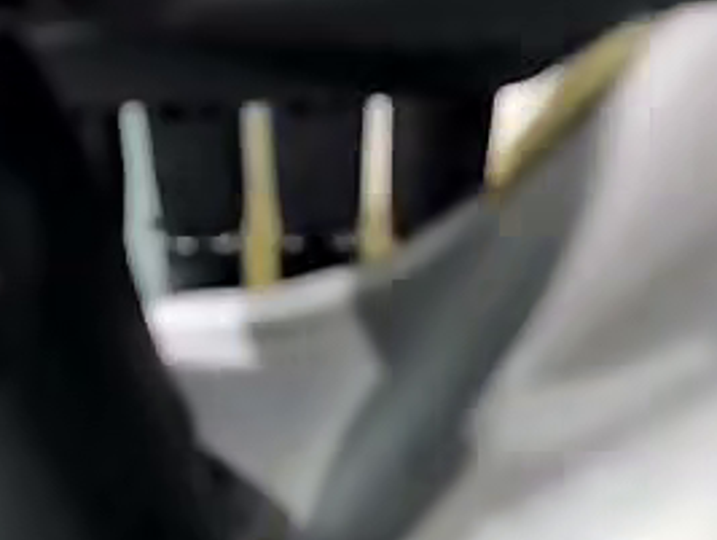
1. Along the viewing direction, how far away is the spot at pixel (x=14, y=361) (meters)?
0.060m.
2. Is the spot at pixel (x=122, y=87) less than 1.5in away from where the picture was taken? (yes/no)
No.
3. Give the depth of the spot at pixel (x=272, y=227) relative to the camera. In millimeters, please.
140mm.
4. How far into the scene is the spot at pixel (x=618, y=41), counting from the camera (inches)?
5.9in.
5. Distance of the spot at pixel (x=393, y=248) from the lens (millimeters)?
125mm.
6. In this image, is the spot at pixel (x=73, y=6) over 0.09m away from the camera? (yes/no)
No.
